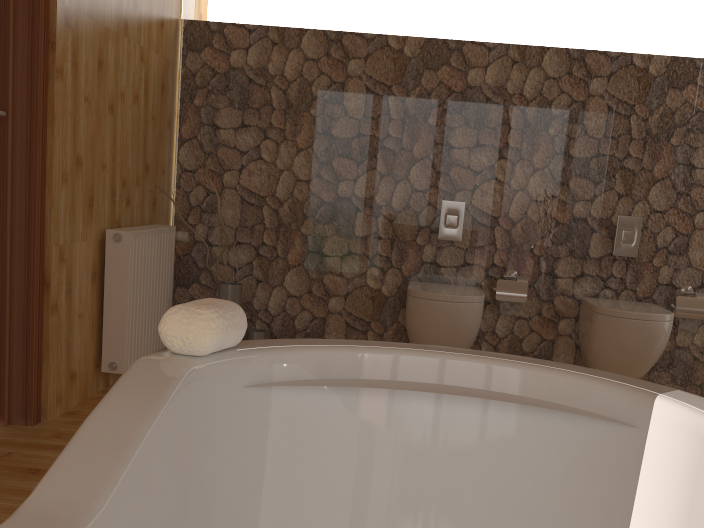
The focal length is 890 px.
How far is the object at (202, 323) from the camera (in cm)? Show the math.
Endpoints: (159, 337), (246, 316)
Real size ≈ 13.3 cm
Size in the image = √((246 - 159)² + (337 - 316)²) = 89 px
Depth = focal length × real size / size in the image = 890 × 13.3 / 89 = 133.0 cm
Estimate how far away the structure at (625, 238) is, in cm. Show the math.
Endpoints: (630, 216), (625, 256)
Real size ≈ 20.4 cm
Size in the image = √((630 - 625)² + (256 - 216)²) = 40 px
Depth = focal length × real size / size in the image = 890 × 20.4 / 40 = 453.9 cm
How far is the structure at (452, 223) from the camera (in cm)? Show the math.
Endpoints: (453, 200), (450, 240)
Real size ≈ 20.3 cm
Size in the image = √((453 - 450)² + (240 - 200)²) = 40 px
Depth = focal length × real size / size in the image = 890 × 20.3 / 40 = 451.7 cm
